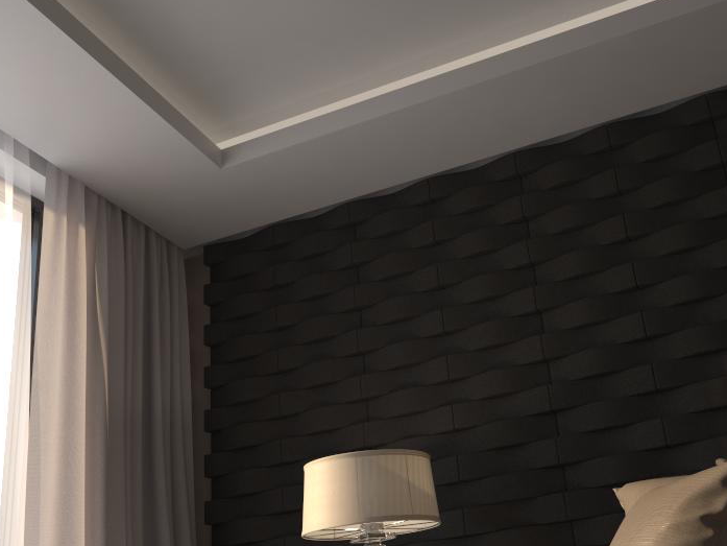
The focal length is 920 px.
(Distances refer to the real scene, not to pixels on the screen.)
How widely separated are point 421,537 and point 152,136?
72.0 inches

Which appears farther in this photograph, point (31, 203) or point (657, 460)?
point (31, 203)

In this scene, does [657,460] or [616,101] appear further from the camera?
[616,101]

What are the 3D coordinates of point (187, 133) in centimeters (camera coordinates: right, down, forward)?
(-67, -53, 358)

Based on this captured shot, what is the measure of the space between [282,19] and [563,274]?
141cm

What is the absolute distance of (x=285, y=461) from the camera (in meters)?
3.90

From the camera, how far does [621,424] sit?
323cm

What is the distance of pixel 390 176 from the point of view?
3.95m

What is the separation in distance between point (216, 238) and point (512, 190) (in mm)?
1478

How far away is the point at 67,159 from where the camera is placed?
12.0 feet

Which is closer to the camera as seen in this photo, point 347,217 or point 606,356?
point 606,356

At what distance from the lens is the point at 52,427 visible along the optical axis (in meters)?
3.40

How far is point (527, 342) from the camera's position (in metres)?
3.51

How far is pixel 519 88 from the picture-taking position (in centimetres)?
334

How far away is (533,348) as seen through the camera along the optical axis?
11.4 ft

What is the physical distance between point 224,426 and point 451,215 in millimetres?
1366

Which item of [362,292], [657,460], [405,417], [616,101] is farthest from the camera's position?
[362,292]

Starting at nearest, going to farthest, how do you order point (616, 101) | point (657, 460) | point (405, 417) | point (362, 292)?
1. point (657, 460)
2. point (616, 101)
3. point (405, 417)
4. point (362, 292)

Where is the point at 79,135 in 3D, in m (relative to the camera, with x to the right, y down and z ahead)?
(-1.04, -0.51, 3.50)

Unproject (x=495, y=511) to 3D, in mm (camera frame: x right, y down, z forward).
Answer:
(493, 886, 3399)

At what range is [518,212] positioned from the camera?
3686mm

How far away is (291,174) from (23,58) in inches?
46.2

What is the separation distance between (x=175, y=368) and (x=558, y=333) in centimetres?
176
